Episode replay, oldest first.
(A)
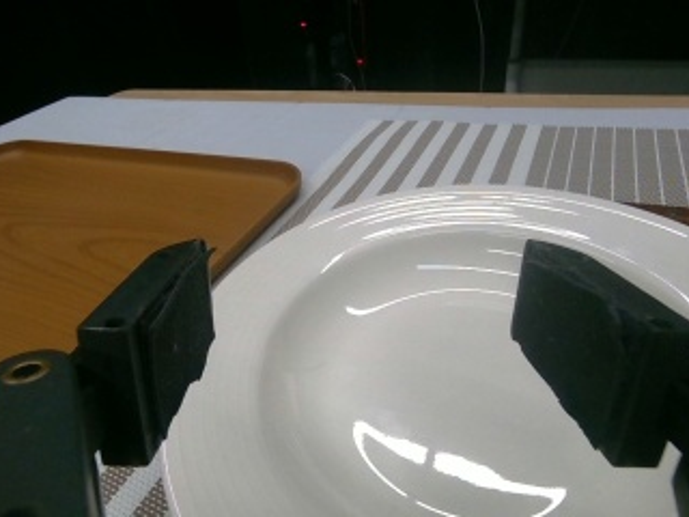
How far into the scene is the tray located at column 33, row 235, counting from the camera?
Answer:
12 inches
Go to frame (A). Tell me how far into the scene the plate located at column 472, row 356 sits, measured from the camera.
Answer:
7 inches
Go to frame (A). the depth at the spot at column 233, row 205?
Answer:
13 inches
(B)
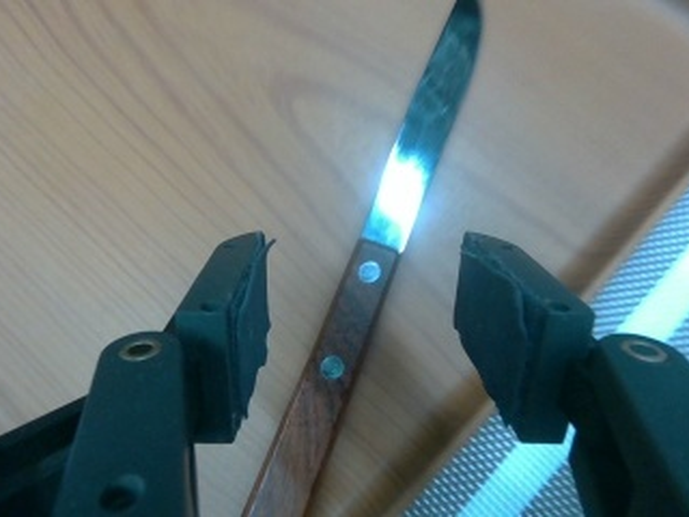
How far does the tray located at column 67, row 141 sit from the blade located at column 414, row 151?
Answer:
4 inches
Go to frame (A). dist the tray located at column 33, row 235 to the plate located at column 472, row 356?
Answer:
12 inches
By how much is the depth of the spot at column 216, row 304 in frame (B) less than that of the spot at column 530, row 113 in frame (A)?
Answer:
13 inches
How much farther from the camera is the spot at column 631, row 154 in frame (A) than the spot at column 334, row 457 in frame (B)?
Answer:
8 inches
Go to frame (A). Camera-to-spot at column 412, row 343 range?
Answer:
8 inches
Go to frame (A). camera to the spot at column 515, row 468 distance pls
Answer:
6 inches
